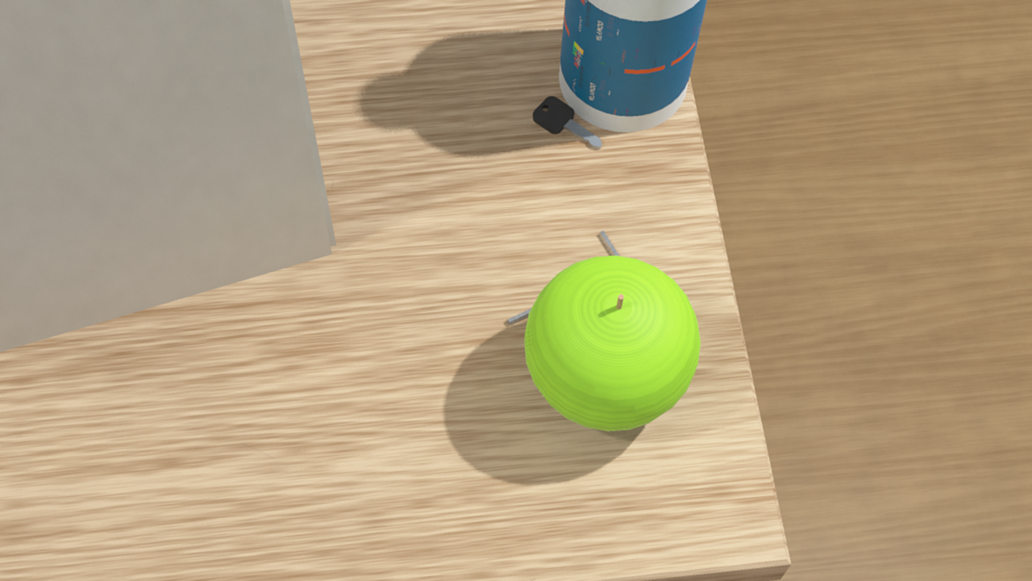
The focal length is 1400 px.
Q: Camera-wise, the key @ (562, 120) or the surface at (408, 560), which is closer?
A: the surface at (408, 560)
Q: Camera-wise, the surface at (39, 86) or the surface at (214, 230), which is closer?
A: the surface at (39, 86)
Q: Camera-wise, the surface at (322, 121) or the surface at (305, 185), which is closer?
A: the surface at (305, 185)
